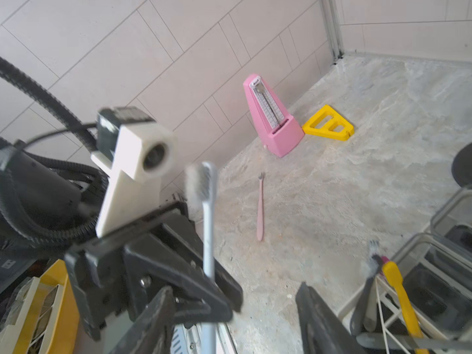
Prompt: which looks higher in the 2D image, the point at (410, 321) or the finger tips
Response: the finger tips

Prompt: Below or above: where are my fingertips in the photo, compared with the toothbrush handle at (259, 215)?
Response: below

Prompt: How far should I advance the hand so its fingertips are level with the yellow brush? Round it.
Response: approx. 8 cm

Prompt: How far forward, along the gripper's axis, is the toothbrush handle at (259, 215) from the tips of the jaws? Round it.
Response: approx. 37 cm

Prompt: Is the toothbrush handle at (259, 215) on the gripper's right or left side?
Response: right

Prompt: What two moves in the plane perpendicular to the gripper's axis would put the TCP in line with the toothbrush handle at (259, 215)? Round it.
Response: right: 5 cm, down: 24 cm

